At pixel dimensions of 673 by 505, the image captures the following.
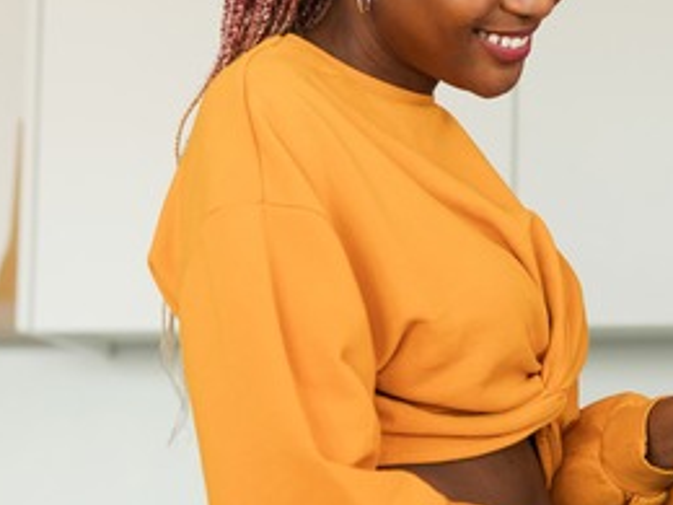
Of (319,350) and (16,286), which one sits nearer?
(319,350)

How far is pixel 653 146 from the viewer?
9.09 ft

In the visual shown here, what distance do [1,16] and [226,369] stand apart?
2.26 meters

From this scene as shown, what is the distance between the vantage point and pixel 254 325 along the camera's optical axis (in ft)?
4.13

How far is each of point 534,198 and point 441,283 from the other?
4.75ft

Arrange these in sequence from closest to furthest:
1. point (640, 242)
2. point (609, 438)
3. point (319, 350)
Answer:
point (319, 350) < point (609, 438) < point (640, 242)

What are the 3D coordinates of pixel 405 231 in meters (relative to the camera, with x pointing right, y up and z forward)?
(0.04, 0.01, 1.36)

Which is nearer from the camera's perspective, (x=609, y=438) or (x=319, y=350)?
(x=319, y=350)

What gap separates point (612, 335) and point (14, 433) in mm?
898

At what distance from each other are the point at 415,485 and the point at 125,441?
6.79 feet

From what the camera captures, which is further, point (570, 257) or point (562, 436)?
point (570, 257)

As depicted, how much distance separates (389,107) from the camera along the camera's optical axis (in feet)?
4.71

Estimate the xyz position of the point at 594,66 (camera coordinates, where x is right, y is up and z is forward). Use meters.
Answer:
(0.30, 0.22, 2.79)

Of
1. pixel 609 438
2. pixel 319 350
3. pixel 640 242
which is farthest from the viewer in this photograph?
pixel 640 242

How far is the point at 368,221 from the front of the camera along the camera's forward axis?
4.41 feet

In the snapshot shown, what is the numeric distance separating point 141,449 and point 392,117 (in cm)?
191

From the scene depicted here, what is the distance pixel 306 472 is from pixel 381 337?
137mm

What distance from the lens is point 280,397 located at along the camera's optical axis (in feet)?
4.09

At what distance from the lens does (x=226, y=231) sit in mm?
1286

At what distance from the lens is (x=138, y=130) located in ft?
9.72

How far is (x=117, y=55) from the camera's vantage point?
297cm

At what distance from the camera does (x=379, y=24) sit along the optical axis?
143cm

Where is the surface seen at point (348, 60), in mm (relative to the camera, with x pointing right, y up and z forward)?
(7, 115, 1459)
